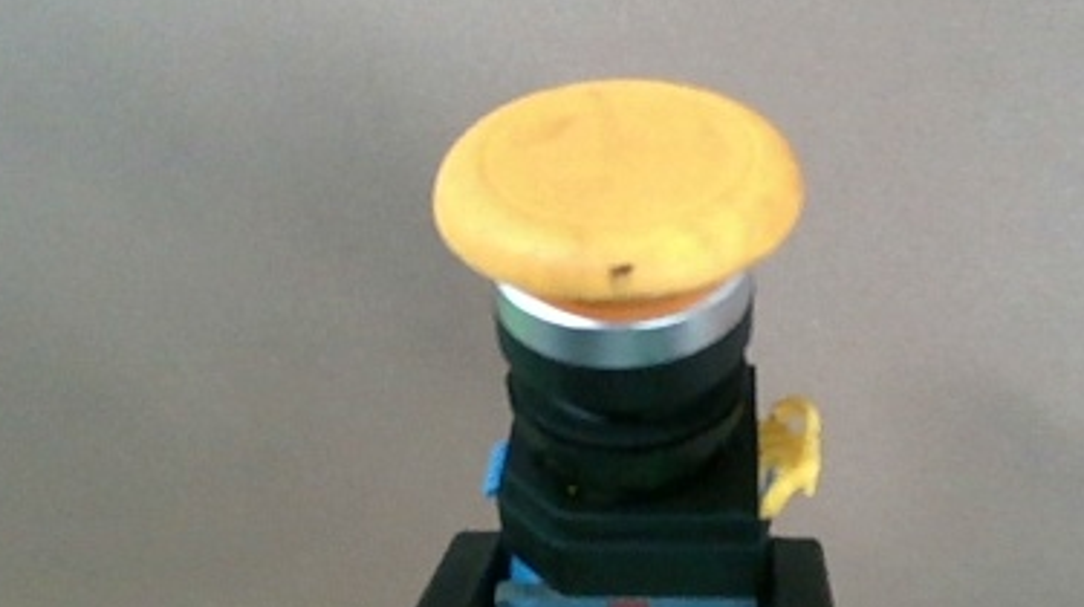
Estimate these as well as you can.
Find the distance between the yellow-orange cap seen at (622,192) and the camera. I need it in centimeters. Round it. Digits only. 11
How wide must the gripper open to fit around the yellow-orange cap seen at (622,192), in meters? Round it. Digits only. 0.04
